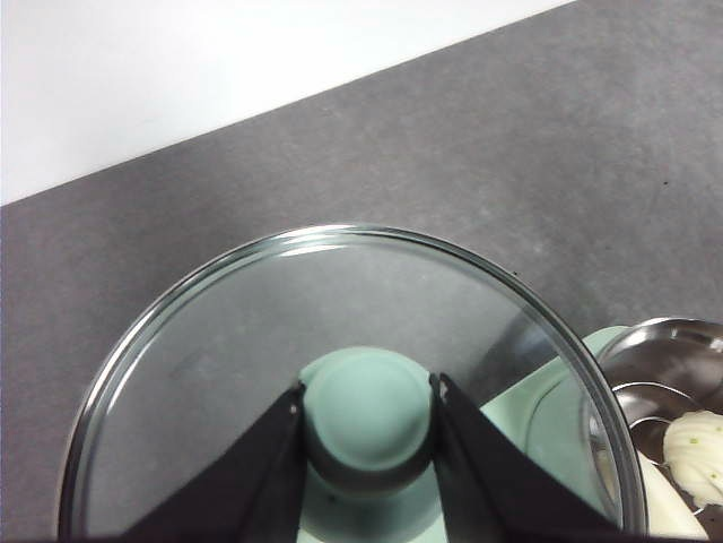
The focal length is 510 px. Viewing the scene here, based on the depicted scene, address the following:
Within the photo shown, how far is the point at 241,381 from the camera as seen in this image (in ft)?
0.58

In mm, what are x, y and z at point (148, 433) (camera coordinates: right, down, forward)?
(-66, 48, 153)

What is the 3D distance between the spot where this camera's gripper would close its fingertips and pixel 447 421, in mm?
29

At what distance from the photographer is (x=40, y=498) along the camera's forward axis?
0.35 metres

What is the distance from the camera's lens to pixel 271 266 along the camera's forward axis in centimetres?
17.5

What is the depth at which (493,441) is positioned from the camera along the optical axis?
8.9 cm

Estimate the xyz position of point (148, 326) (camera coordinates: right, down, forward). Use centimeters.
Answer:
(-6.8, 1.7, 15.7)

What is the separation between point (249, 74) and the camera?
0.50m

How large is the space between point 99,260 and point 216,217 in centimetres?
10.4

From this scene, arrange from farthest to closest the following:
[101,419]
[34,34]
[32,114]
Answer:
1. [32,114]
2. [34,34]
3. [101,419]

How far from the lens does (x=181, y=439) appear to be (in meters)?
0.16

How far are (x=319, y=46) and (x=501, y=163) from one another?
0.22 metres

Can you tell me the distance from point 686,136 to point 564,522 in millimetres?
662

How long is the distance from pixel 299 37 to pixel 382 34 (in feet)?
0.35

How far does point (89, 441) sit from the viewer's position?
0.470ft

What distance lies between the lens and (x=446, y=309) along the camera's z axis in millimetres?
445

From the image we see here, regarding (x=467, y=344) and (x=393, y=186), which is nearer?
(x=467, y=344)

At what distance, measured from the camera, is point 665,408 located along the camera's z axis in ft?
1.14

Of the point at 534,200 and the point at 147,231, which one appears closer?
the point at 147,231

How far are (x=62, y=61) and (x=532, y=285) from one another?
0.43m

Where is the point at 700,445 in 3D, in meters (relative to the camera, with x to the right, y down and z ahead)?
(0.196, 0.103, 0.305)

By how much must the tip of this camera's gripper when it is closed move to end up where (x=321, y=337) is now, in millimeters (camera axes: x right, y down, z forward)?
(-20, -4, 76)

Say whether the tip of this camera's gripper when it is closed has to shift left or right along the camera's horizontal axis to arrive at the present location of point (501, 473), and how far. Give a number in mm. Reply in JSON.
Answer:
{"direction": "right", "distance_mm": 19}

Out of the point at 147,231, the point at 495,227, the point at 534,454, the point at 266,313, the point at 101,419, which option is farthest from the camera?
the point at 495,227

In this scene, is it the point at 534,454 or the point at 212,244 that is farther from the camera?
the point at 212,244

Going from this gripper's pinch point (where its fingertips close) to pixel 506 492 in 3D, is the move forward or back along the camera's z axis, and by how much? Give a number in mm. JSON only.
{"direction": "back", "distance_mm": 48}

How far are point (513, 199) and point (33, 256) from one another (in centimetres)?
44.7
